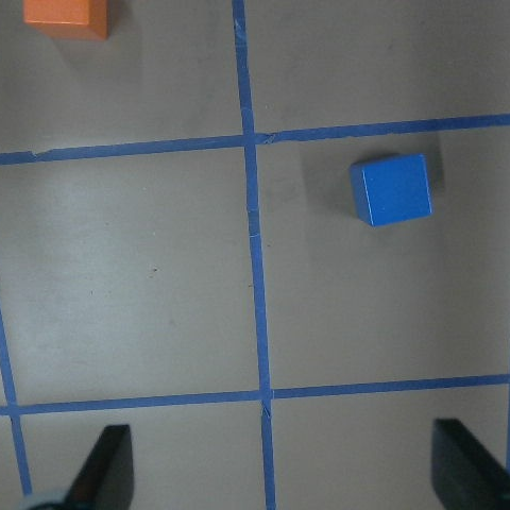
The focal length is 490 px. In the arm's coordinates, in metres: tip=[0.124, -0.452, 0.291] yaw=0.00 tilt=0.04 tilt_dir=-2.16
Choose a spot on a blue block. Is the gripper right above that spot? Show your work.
Blue block: pixel (390, 186)
Where the gripper would land: (264, 276)
Offset right in the picture: about 0.100 m
Offset up in the picture: about 0.082 m
Picture right, in the arm's axes = (cos(yaw), sin(yaw)) = (cos(0.00), sin(0.00)) = (1.000, 0.000)
Picture up, in the arm's axes = (-sin(yaw), cos(yaw)) = (0.000, 1.000)
Move = offset right * picture right + offset up * picture up = 0.100 * (1.000, 0.000) + 0.082 * (0.000, 1.000) = (0.100, 0.082) m
Target = tip + move = (0.124, -0.452) + (0.100, 0.082) = (0.224, -0.370) m
Length of the move = sqrt(0.100^2 + 0.082^2) = 0.129 m
Lined up (within 0.02 m)? 0.129 >= 0.02, so no
